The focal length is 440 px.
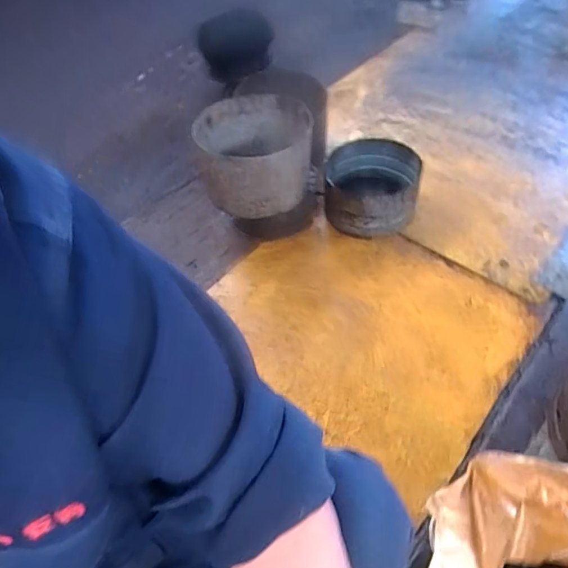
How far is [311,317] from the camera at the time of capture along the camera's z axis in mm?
1065

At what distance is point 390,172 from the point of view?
1227 millimetres

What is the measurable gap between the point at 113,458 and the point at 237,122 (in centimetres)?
111.4

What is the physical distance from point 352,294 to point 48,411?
922 millimetres

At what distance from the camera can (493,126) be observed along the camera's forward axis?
1353mm

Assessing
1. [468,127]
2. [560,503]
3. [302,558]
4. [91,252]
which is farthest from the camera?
[468,127]

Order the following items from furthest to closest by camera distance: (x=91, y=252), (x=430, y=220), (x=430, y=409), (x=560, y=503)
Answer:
1. (x=430, y=220)
2. (x=430, y=409)
3. (x=560, y=503)
4. (x=91, y=252)

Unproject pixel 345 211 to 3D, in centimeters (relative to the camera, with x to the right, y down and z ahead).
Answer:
(15.5, -18.2, 111.7)

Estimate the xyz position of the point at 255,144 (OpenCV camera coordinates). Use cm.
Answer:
(-8.1, -39.7, 126.0)

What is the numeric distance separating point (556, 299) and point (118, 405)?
3.407 feet

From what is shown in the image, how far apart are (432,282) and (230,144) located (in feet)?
2.263

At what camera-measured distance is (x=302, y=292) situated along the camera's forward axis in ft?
3.592

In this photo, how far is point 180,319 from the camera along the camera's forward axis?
243 millimetres

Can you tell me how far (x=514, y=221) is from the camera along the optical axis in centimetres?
114.4

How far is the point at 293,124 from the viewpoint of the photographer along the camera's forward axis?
1174 mm

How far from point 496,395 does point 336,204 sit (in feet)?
1.838

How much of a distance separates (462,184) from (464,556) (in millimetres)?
936

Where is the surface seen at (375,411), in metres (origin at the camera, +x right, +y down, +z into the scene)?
(0.184, 0.256, 0.889)

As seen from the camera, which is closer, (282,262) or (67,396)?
(67,396)

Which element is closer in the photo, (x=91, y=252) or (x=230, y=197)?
(x=91, y=252)

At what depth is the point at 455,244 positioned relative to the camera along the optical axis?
1.102 m

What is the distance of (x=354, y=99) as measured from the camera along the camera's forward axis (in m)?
1.558
